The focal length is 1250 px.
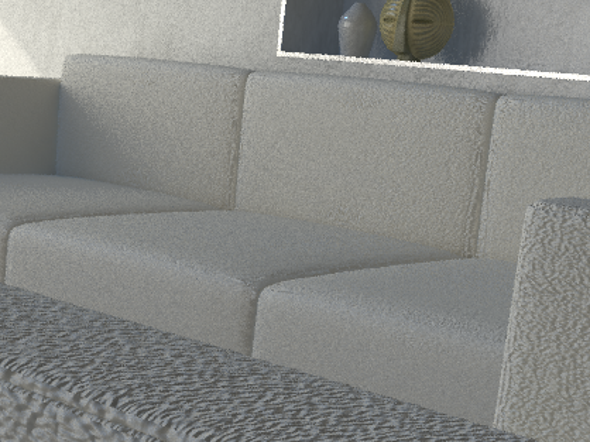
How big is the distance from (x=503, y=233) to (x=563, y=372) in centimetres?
130

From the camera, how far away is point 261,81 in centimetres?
257

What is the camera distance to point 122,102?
9.20ft

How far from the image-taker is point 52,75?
3.30 m

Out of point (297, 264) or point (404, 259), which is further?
point (404, 259)

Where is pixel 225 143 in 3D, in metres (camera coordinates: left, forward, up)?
(0.15, 2.63, 0.16)

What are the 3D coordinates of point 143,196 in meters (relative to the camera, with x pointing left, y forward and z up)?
(0.31, 2.58, 0.05)

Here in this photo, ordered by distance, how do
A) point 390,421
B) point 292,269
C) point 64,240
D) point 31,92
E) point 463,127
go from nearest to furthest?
point 390,421 → point 292,269 → point 64,240 → point 463,127 → point 31,92

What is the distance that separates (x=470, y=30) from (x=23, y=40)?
125 centimetres

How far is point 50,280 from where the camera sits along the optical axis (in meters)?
2.08

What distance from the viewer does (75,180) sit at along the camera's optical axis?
276 centimetres

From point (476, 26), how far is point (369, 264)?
91 centimetres

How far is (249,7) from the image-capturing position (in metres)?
2.88

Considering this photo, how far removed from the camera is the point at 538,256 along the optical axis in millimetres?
971

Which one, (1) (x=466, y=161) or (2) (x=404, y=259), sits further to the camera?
(1) (x=466, y=161)

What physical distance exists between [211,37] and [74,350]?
263 cm

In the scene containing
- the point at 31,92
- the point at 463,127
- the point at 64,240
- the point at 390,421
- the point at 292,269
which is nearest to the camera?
the point at 390,421

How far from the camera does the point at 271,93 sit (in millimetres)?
2548

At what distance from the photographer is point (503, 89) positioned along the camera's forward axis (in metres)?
2.51

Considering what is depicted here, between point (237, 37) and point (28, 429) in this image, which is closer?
point (28, 429)

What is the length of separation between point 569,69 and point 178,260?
110cm

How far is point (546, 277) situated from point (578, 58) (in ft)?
5.77

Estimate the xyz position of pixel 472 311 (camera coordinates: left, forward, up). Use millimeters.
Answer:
(-229, 1673, -119)
